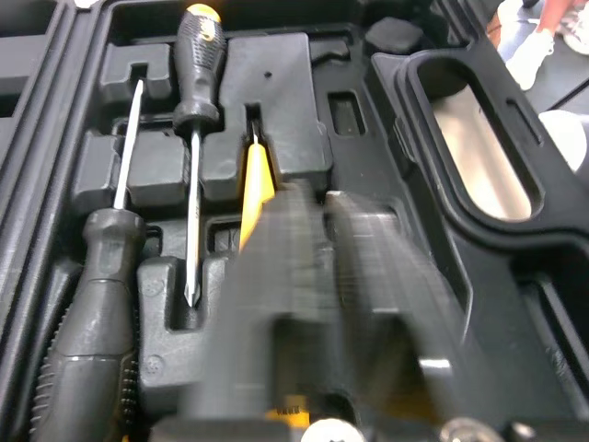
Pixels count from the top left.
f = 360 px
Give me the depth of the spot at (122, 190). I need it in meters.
Close to 0.128 m.
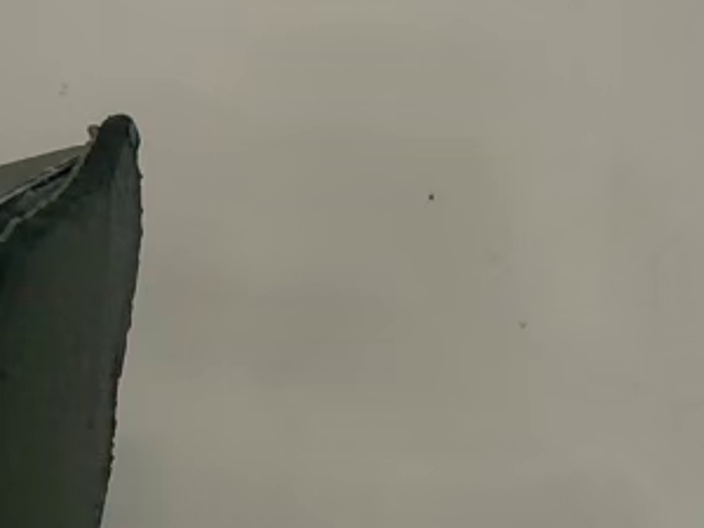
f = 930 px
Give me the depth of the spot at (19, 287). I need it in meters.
Close to 0.066 m.
